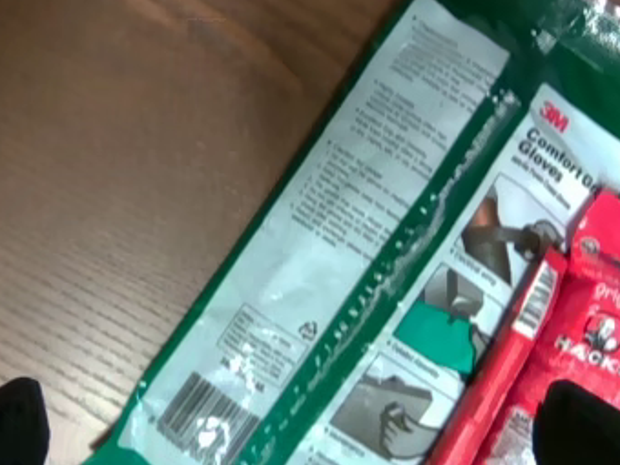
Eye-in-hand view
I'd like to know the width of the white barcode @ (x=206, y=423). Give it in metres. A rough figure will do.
I'd estimate 0.04 meters.
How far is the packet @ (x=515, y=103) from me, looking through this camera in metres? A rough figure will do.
That's 0.26 meters.
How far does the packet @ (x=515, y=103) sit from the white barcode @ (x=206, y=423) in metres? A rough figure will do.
My estimate is 0.20 meters.
